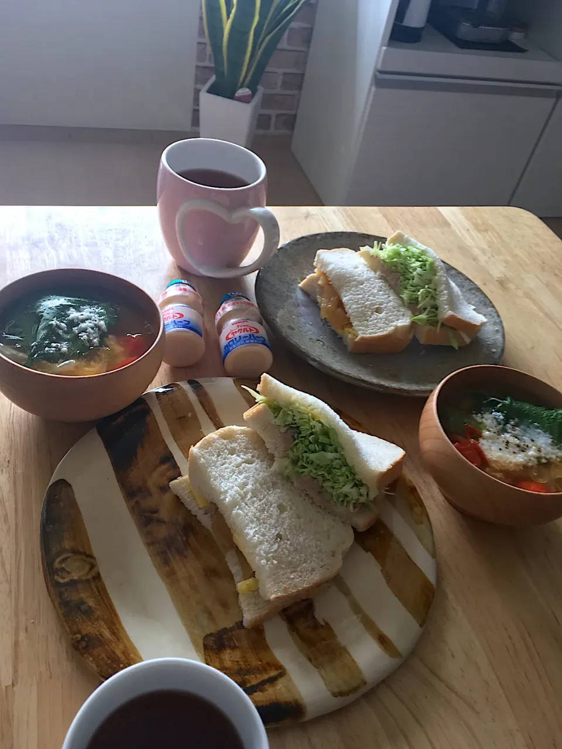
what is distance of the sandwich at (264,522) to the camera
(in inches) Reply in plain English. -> The distance between the lens and the sandwich at (264,522) is 23.4 inches.
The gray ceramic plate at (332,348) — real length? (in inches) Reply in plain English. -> Lengthwise, the gray ceramic plate at (332,348) comes in at around 8.2 inches.
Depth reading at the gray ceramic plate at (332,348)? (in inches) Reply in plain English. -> Relative to the camera, the gray ceramic plate at (332,348) sits at a depth of 28.8 inches.
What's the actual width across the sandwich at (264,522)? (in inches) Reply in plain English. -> The true width of the sandwich at (264,522) is 2.6 inches.
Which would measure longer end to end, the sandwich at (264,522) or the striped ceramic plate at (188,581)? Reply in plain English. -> Of the sandwich at (264,522) and the striped ceramic plate at (188,581), the bigger one in real life is the striped ceramic plate.
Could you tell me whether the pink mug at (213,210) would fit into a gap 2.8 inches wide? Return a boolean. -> false
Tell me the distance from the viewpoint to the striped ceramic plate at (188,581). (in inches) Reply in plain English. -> The camera depth at the striped ceramic plate at (188,581) is 22.6 inches.
